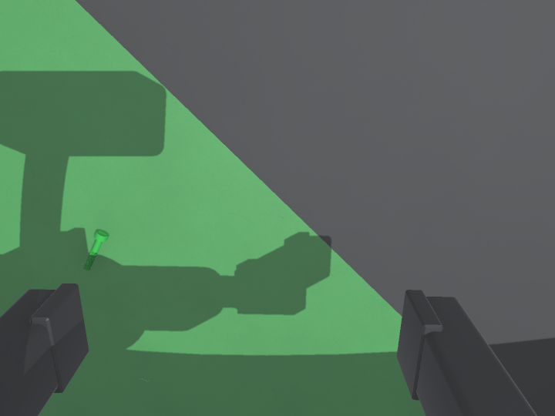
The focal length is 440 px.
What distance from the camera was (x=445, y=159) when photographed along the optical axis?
0.601ft

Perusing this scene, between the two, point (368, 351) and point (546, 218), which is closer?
point (546, 218)

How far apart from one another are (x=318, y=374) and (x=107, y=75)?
169 millimetres

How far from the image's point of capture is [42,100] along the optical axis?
176mm

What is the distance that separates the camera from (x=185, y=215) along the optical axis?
192mm

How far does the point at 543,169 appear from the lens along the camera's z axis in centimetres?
18.4

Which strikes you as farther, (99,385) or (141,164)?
(99,385)

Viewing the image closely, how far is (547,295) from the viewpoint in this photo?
0.671ft

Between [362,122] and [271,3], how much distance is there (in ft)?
0.188

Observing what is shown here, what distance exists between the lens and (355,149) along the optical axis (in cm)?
18.2

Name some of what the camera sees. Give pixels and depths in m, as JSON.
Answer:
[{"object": "bolt", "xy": [99, 239], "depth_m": 0.191}]

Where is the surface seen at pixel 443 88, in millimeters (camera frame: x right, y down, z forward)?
(66, -47, 174)

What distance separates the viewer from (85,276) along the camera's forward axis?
8.01 inches

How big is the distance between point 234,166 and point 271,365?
0.103 metres

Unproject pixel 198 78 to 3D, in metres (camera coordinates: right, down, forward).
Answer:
(-0.031, -0.051, 0.173)

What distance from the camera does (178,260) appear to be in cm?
20.0

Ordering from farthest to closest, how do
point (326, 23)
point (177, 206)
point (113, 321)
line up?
point (113, 321), point (177, 206), point (326, 23)

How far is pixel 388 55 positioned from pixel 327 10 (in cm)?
2.9
